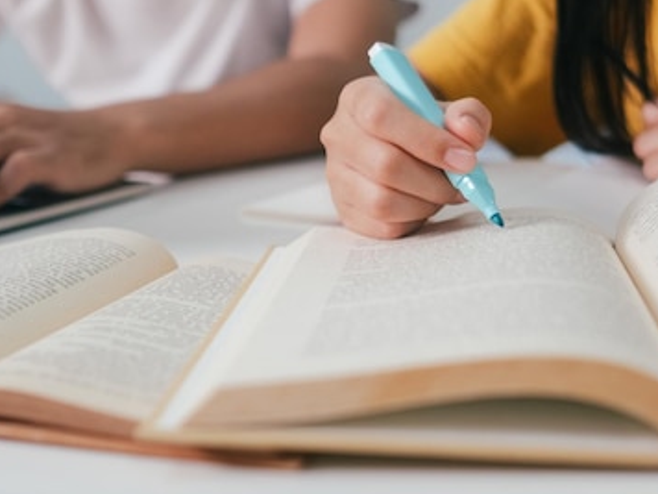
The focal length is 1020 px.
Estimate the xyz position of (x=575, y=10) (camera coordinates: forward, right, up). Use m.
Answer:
(0.92, 0.22, 0.21)

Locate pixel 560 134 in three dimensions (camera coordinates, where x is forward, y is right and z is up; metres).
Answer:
(1.09, 0.25, 0.12)

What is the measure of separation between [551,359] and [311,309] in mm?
119

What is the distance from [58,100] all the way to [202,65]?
1232mm

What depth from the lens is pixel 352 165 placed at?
570 millimetres

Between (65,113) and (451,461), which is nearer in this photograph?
(451,461)

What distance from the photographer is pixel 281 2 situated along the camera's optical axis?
130 centimetres

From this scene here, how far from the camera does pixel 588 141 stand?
965mm

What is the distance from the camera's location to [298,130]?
104cm

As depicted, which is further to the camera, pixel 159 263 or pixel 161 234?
pixel 161 234

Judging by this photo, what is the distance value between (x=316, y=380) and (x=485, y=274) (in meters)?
0.11

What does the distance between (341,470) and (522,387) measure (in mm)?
70

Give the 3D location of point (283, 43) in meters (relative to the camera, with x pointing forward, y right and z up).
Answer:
(1.35, -0.06, 0.27)

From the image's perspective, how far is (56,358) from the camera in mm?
397

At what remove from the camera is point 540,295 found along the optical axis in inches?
15.0

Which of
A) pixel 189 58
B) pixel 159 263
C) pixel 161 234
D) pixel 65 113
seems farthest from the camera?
pixel 189 58

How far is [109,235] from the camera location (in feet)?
1.99

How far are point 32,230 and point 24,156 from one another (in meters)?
0.07

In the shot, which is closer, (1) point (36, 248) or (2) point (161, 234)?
(1) point (36, 248)

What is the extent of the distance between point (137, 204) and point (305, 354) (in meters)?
0.54

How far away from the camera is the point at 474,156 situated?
516mm

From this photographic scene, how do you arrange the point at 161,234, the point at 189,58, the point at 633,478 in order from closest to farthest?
the point at 633,478 < the point at 161,234 < the point at 189,58

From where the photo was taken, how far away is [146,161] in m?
0.94
